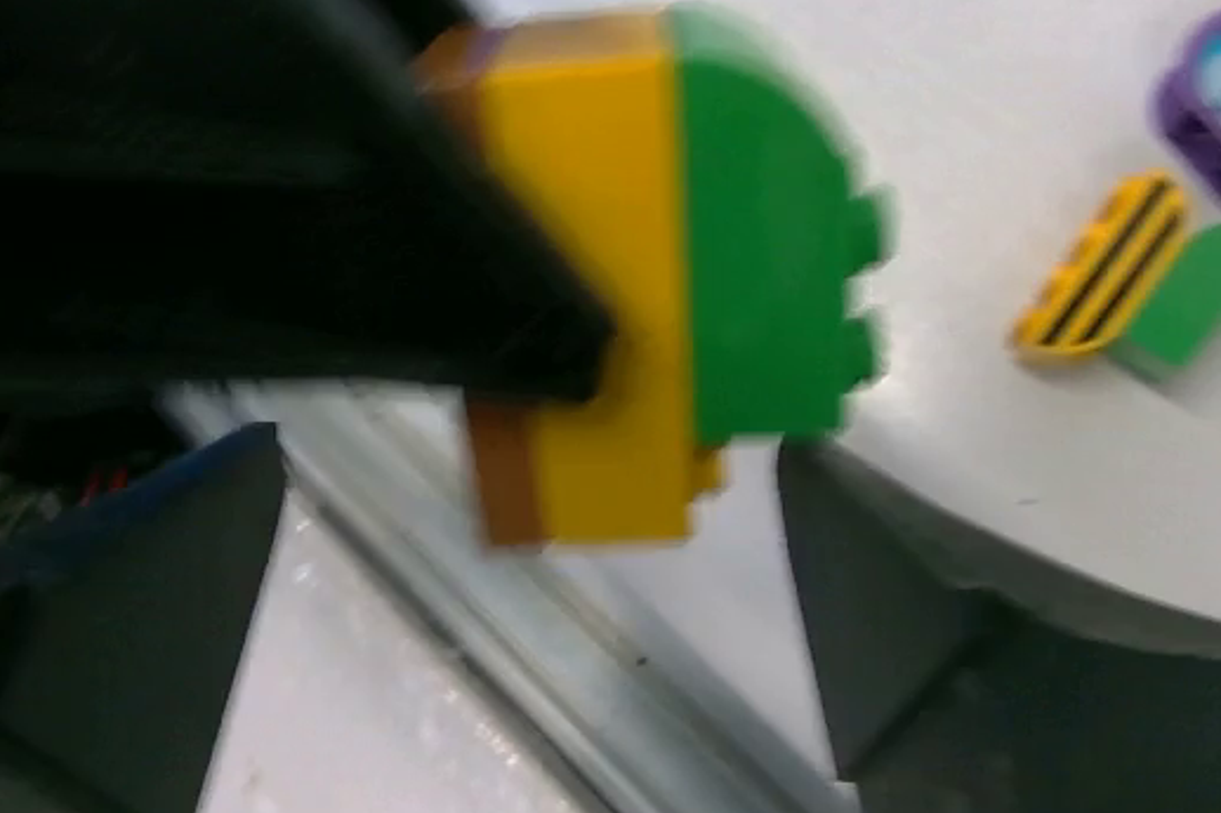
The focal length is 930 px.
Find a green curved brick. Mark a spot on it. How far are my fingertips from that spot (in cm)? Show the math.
Where the fingertips would meet: pixel (526, 449), depth: about 14.9 cm
Green curved brick: pixel (781, 229), depth: about 10.0 cm
Forward = object depth - fingertip depth = 10.0 - 14.9 = -4.9 cm
Right of the fingertips: about 2.9 cm
Down from the fingertips: about -3.0 cm
Distance = sqrt(forward^2 + right^2 + down^2) = sqrt((-4.9)^2 + 2.9^2 + (-3.0)^2) = 6.4 cm
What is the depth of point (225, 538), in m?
0.121
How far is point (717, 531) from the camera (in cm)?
32.0
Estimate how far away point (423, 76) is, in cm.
10.0
